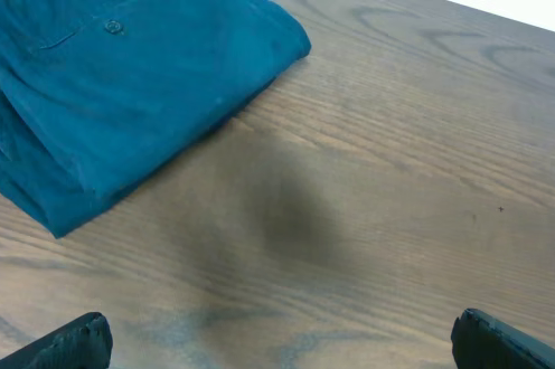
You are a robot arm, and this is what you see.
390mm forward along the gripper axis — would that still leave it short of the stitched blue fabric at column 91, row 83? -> no
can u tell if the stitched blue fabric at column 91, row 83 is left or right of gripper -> I'd say left.
